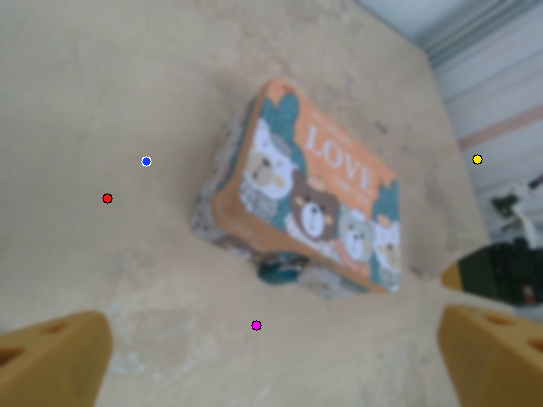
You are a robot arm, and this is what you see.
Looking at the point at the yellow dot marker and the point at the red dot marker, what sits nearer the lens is the point at the red dot marker.
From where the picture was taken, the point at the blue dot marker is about twenty-five centimetres away.
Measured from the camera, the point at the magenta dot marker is twenty-seven centimetres away.
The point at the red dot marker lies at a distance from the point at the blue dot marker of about four centimetres.
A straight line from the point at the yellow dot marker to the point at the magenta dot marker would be seventy-two centimetres long.
